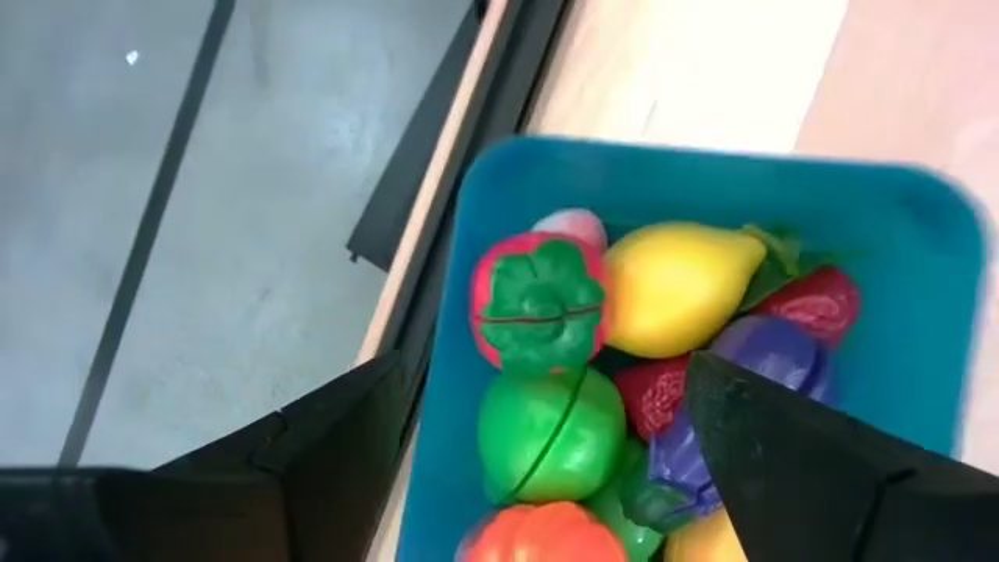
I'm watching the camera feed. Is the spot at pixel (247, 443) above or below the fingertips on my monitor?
below
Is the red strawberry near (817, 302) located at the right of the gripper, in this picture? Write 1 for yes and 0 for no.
1
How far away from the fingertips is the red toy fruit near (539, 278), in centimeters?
3.6
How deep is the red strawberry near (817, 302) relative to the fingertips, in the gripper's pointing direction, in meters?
0.035
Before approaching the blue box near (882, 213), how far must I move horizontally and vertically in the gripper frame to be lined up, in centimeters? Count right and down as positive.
(8.5, -3.0)
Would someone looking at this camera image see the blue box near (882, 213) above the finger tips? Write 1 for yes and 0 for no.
1
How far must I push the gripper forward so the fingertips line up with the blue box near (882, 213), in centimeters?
2.8
